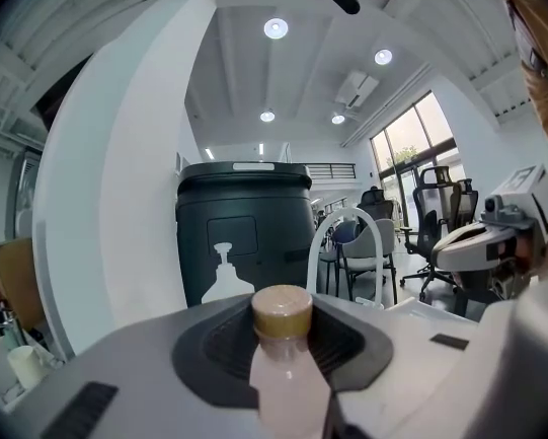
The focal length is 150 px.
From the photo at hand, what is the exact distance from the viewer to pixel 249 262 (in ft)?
1.57

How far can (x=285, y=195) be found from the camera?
54.7 cm

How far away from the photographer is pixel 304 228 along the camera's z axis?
22.07 inches

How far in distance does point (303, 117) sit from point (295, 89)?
3.950 feet

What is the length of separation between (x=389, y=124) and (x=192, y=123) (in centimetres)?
716.8

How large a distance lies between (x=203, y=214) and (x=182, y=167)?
1.72 meters

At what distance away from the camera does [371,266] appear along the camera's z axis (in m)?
1.08

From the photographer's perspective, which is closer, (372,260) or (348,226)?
(372,260)

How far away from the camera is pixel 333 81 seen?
142.51 inches

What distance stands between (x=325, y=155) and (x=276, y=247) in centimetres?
627.0

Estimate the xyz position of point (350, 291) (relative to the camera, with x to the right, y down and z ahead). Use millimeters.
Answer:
(622, 585, 1097)

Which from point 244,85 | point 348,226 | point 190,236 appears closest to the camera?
point 190,236

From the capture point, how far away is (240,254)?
1.558 feet

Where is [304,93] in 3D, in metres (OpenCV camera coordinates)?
(0.961, -4.061, 4.088)

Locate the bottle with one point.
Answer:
[285,389]

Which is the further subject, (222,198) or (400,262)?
(400,262)

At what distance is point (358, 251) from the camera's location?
1.05 metres

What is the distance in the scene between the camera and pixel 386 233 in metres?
0.97
